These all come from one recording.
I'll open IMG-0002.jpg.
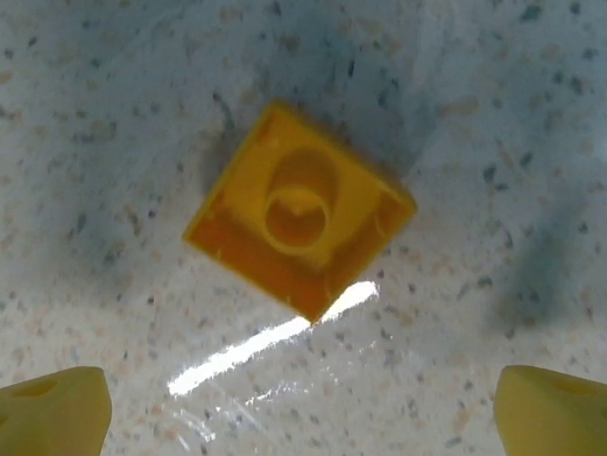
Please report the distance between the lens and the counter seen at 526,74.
0.083 metres

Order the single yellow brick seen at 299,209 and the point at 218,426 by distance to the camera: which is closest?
The single yellow brick seen at 299,209

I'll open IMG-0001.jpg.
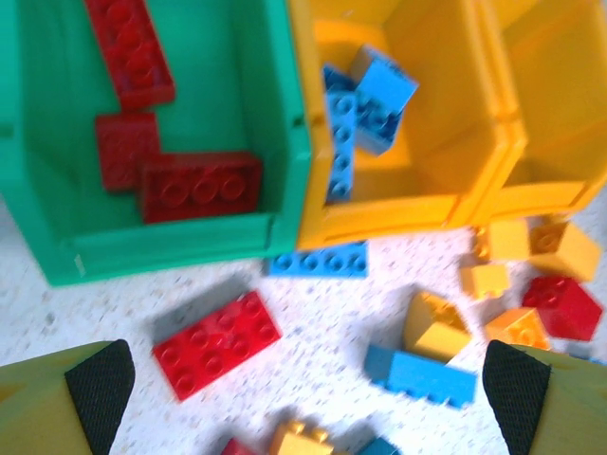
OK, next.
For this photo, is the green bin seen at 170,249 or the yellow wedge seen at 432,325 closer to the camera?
The green bin

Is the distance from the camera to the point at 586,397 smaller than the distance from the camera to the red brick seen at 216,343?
Yes

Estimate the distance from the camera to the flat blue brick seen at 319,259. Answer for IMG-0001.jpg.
0.221 metres

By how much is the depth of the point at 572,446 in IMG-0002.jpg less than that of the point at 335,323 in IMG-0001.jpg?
0.170 metres

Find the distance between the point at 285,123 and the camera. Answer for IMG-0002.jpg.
0.081 metres

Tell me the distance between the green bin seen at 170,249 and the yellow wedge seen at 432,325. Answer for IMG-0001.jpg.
0.163 metres

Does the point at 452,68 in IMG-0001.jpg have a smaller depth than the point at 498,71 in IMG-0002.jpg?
No

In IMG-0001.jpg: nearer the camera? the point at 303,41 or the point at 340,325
The point at 303,41

